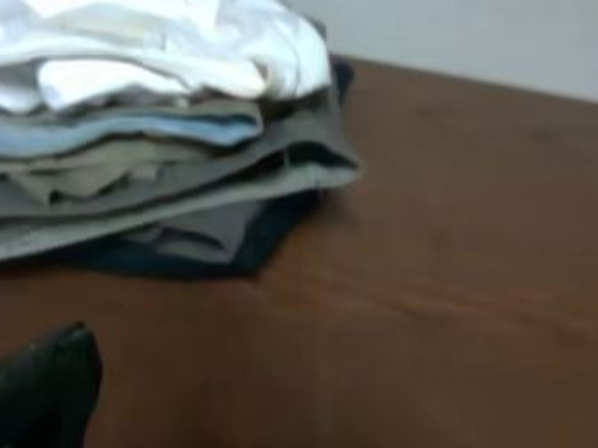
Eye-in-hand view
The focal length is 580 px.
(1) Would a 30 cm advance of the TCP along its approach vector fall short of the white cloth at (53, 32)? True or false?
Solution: false
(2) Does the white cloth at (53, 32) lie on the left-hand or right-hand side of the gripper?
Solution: left
